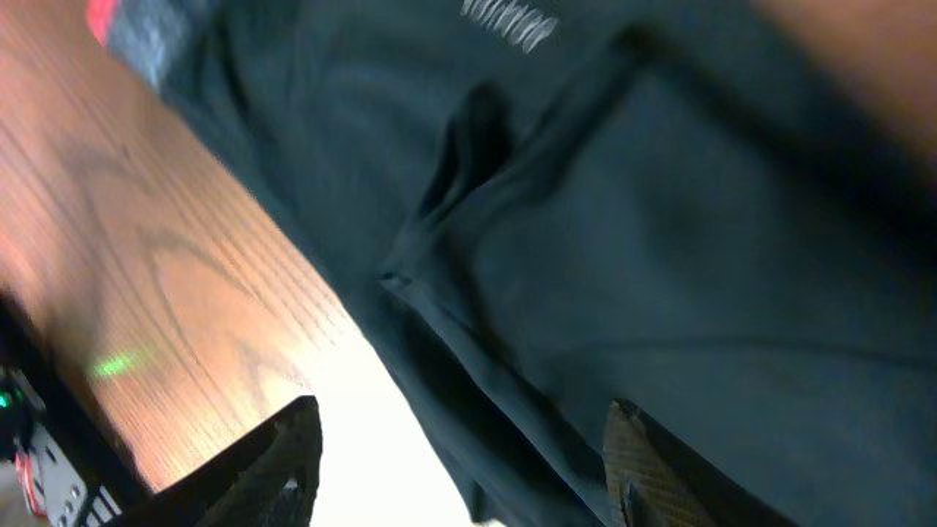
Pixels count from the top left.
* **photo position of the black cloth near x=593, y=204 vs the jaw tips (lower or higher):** Higher.
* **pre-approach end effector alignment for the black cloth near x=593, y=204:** 4.9 centimetres to the right, 1.5 centimetres up.
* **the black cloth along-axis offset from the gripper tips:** 10.4 centimetres.
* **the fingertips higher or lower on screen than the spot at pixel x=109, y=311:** Lower.
